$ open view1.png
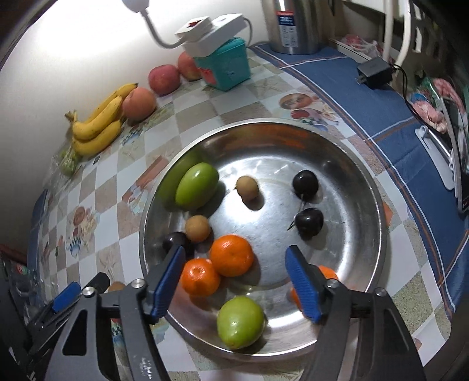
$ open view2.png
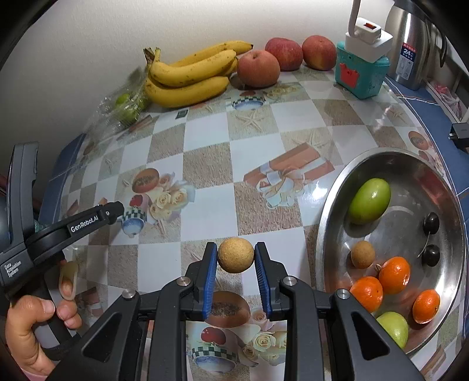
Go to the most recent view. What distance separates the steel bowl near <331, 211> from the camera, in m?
Somewhere near 0.138 m.

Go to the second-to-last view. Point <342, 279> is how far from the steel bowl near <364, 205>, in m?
Somewhere around 0.070 m.

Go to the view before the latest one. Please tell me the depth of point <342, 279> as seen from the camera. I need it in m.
It's roughly 0.128 m from the lens.

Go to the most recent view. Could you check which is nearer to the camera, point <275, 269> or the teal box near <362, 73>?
I'd say point <275, 269>.

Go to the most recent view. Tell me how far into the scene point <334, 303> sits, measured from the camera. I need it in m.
0.061 m.

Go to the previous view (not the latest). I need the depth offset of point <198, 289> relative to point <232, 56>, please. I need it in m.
That's about -0.081 m.

